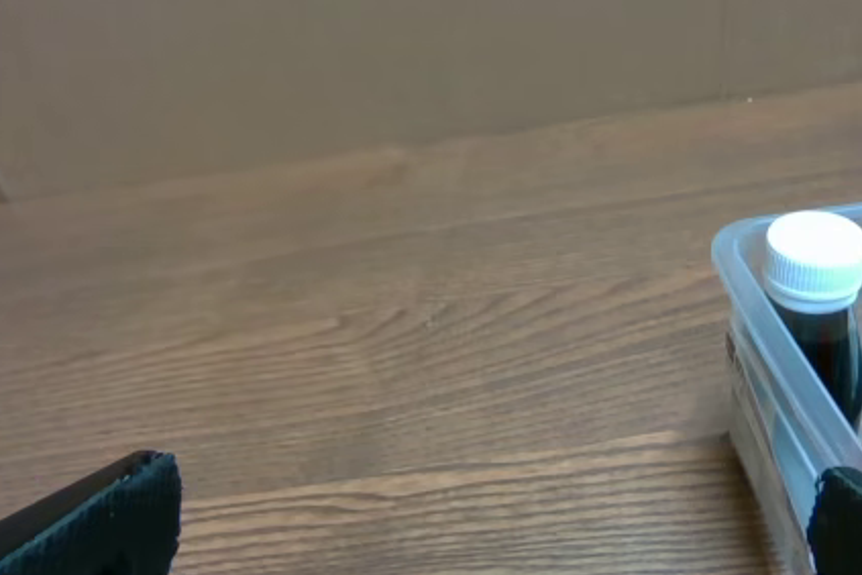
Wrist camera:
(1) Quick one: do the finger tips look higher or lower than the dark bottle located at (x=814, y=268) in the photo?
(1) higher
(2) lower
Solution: 2
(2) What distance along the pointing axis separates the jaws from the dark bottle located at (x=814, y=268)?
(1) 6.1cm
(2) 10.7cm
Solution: 2
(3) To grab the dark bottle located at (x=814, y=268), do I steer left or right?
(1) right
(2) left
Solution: 1
